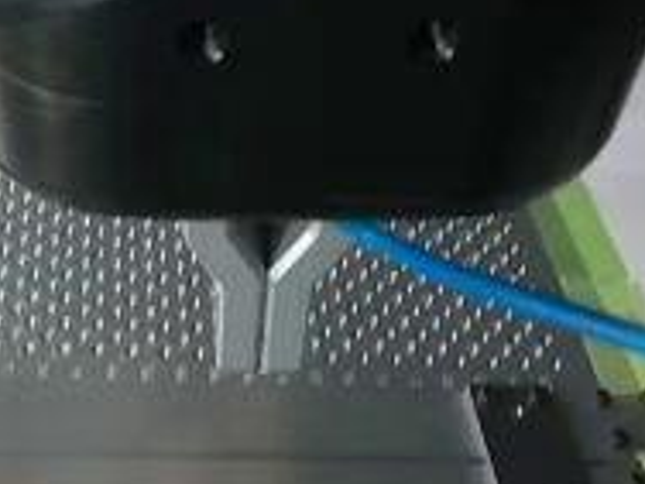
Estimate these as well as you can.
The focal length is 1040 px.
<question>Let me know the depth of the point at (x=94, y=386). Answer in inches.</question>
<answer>23 in.</answer>
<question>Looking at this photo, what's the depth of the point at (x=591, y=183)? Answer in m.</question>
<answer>0.80 m.</answer>
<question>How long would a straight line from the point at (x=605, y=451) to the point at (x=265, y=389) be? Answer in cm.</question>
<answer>20 cm.</answer>
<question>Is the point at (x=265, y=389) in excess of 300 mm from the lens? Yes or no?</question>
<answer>Yes.</answer>
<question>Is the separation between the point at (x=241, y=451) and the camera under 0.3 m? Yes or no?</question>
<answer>No.</answer>
